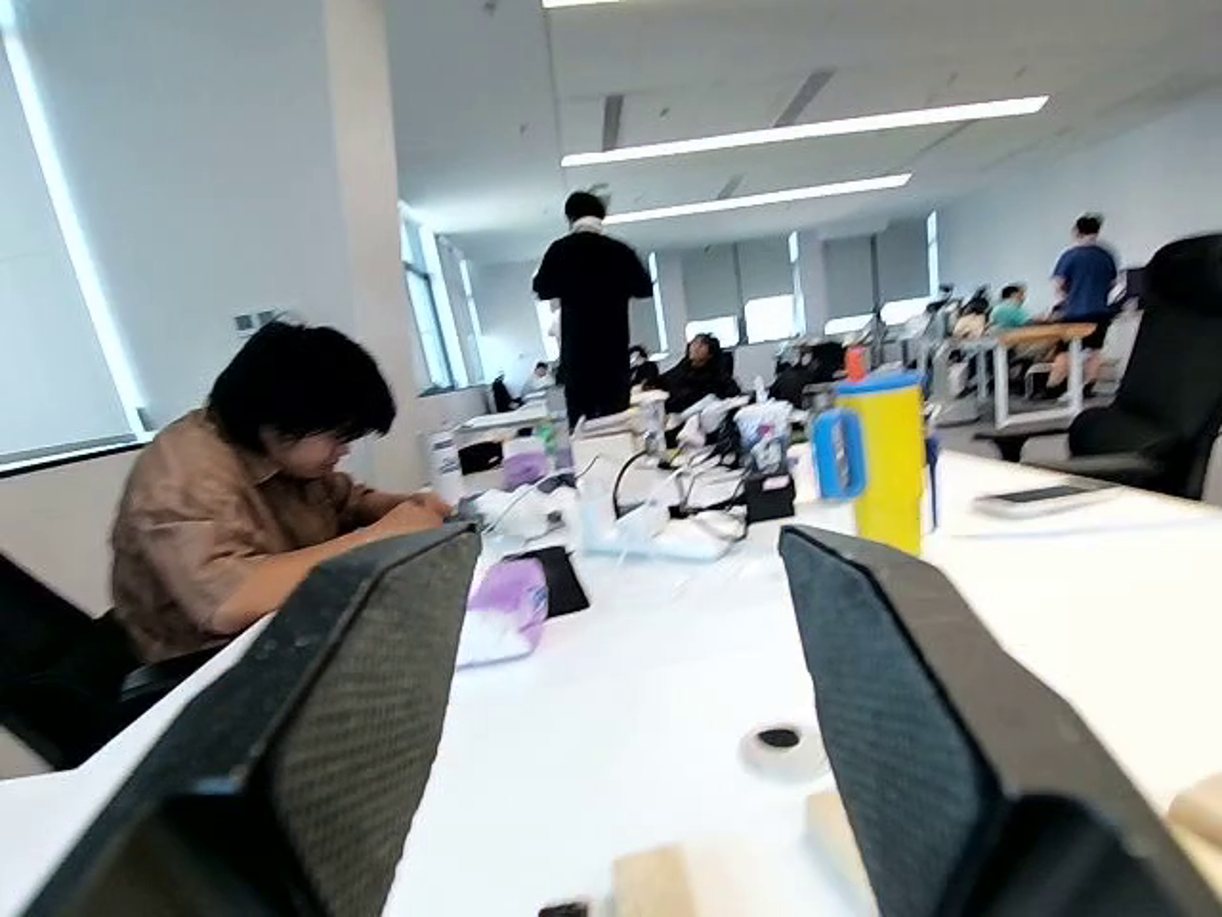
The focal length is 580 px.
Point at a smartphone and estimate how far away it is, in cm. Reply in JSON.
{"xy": [1020, 505], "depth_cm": 71.9}
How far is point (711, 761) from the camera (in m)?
0.384
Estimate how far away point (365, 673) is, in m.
0.064
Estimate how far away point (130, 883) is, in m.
0.045
